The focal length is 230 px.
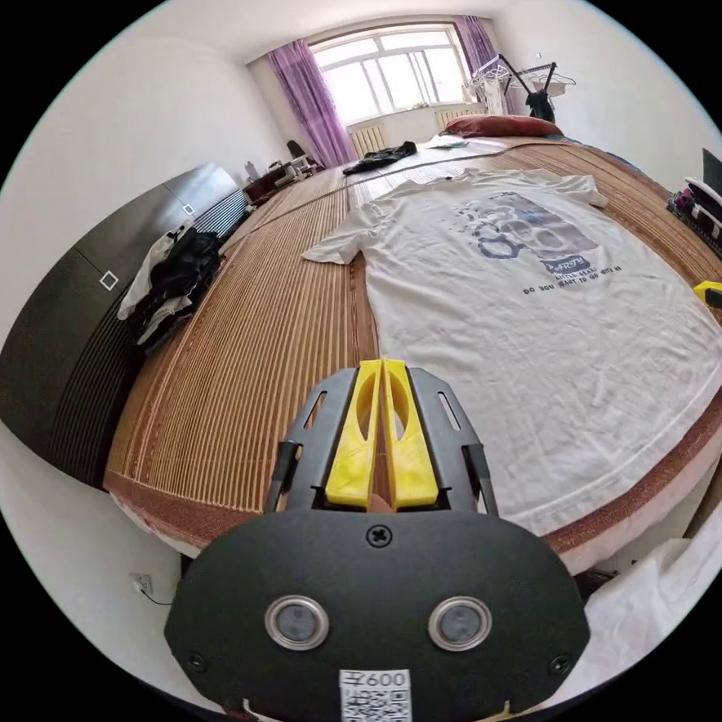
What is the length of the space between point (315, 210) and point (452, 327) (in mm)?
788

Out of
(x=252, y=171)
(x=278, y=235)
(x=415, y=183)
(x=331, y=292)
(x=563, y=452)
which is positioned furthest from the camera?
(x=252, y=171)

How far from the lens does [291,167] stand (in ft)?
5.41

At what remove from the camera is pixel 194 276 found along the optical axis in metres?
0.63

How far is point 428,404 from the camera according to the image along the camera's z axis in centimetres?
9.1

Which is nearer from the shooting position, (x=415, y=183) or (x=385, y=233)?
(x=385, y=233)

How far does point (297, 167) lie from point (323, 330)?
235.0 cm

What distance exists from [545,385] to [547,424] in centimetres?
4.3

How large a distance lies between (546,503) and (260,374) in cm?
40.7

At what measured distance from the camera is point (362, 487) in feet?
0.21

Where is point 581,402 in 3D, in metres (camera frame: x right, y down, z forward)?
(0.226, 0.043, 0.168)

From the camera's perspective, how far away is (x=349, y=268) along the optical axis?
447 mm

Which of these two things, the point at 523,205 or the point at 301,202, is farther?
the point at 301,202

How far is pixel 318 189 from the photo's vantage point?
1018 millimetres

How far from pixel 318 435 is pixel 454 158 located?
120.9cm

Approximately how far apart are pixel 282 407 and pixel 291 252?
0.48m

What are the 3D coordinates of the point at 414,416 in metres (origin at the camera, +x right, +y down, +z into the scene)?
(0.021, 0.022, 0.088)

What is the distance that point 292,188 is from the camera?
139.2cm

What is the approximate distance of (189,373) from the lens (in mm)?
444

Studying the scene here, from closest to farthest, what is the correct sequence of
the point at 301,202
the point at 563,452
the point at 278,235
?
the point at 563,452, the point at 278,235, the point at 301,202

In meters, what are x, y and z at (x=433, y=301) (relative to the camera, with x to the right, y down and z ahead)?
(0.102, -0.084, 0.312)

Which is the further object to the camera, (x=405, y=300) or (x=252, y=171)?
(x=252, y=171)

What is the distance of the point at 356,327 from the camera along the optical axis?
0.34m
